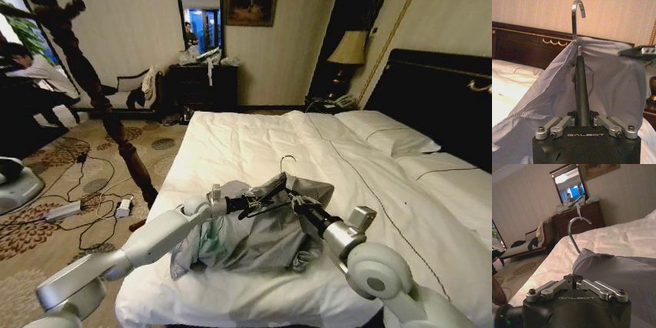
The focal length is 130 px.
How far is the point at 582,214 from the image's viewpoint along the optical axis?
312.8 centimetres

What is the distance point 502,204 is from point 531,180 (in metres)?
1.234

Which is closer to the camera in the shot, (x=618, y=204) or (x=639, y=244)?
(x=639, y=244)

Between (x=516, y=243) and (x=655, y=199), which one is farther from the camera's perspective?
(x=516, y=243)

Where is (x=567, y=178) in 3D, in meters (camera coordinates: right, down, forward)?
(-0.152, -1.683, 3.327)

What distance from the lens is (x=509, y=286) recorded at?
8.138 feet

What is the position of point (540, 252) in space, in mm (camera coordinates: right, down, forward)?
(-996, 199, 3943)

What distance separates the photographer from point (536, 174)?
3.481 m

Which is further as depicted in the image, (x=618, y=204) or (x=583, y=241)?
(x=618, y=204)

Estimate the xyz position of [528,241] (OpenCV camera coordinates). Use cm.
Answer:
(-144.5, -14.5, 412.1)

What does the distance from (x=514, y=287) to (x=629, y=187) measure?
3.309 metres

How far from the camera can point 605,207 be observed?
136.95 inches

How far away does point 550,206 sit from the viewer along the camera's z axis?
3730mm

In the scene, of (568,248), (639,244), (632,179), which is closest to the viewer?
(639,244)

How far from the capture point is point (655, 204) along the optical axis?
325.0 cm

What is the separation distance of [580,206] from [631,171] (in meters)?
1.384

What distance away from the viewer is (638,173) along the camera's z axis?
3.086 m

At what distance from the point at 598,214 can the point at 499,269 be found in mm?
3144

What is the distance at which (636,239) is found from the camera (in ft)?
3.513

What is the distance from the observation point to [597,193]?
338.9 centimetres

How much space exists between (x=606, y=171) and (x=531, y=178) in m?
1.936

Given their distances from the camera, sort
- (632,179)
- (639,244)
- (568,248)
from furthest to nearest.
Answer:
(632,179), (568,248), (639,244)

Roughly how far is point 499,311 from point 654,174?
12.396ft
